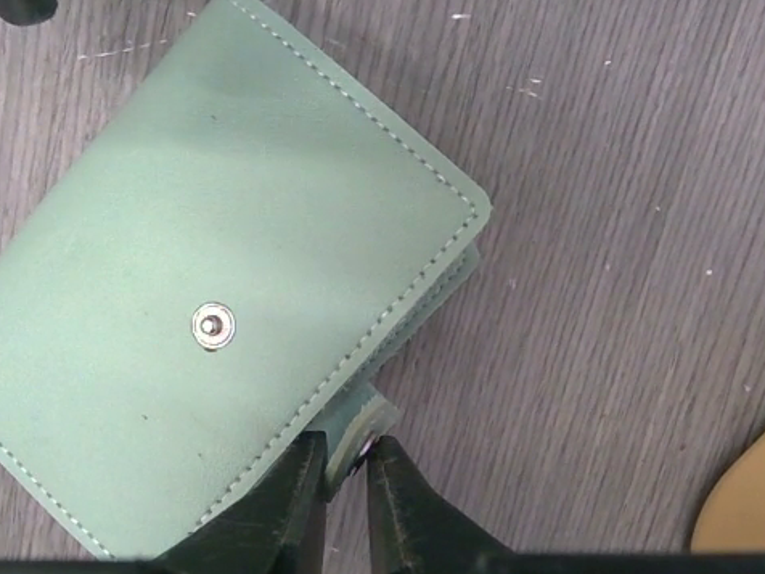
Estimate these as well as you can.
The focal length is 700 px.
Q1. How wide must the gripper open to fit around the small sage-green card holder in centimetres? Roughly is fine.
A1. 10

